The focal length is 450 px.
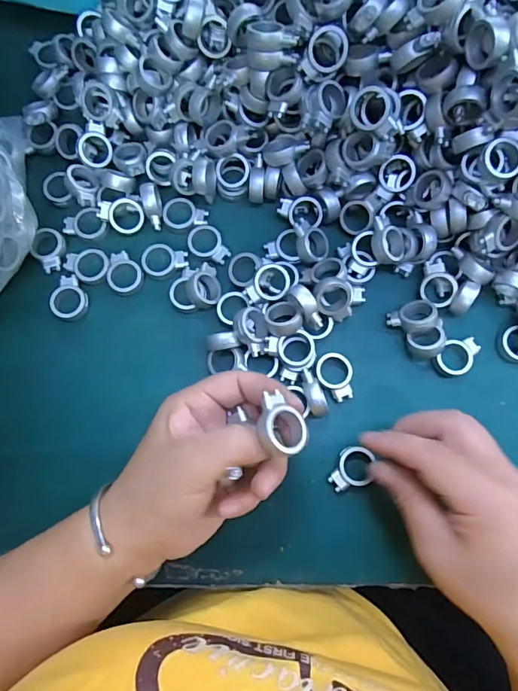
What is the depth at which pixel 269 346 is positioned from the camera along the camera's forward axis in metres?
0.310

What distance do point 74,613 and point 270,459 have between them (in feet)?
0.408

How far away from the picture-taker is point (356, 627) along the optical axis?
281mm

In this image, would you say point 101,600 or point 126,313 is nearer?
point 101,600

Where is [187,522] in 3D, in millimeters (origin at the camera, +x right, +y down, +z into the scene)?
(-38, 93, 236)

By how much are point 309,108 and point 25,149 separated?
224 mm

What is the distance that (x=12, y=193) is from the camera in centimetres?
29.5

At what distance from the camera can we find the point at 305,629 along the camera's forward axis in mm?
267

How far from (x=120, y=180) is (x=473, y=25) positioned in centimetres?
25.2

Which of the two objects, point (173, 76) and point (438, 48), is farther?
point (173, 76)

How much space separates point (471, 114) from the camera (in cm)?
29.1

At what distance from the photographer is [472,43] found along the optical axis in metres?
0.275

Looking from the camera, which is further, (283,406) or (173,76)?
(173,76)

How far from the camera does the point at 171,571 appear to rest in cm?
30.1

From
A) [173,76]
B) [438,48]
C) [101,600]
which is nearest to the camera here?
[101,600]

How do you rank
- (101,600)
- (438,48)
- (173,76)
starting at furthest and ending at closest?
1. (173,76)
2. (438,48)
3. (101,600)

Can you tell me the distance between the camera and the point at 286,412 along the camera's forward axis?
0.775ft

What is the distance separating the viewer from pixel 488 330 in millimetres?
331

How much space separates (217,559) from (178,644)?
98 mm

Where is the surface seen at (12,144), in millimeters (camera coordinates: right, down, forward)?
(-190, -155, 347)

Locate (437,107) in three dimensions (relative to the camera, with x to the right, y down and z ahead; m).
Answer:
(0.116, -0.155, 0.292)

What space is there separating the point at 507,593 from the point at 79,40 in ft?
1.546

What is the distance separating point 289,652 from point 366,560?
10.3 centimetres
